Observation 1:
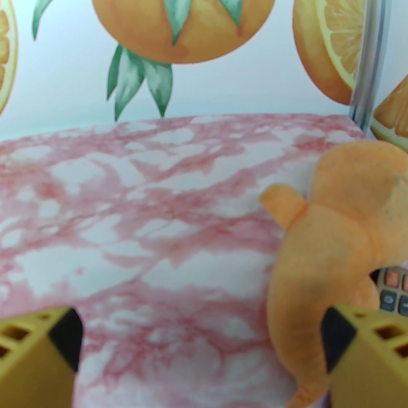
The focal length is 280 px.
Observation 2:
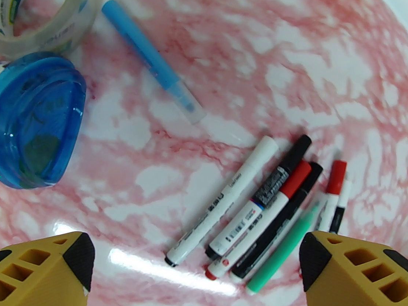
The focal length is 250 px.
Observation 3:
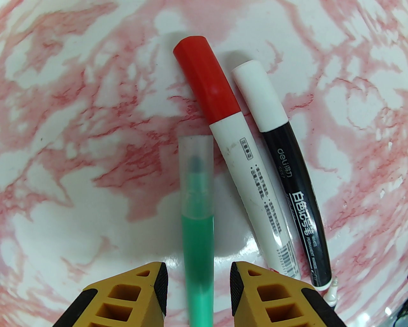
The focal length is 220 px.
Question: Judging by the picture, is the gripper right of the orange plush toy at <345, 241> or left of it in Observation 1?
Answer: Left

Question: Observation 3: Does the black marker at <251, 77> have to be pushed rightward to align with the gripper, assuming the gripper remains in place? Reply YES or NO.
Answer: NO

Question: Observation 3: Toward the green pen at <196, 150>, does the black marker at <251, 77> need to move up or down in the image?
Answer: Down

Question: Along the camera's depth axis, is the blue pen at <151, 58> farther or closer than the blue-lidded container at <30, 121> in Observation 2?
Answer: Farther

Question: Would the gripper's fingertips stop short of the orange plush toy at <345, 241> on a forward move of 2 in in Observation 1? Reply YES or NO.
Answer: YES

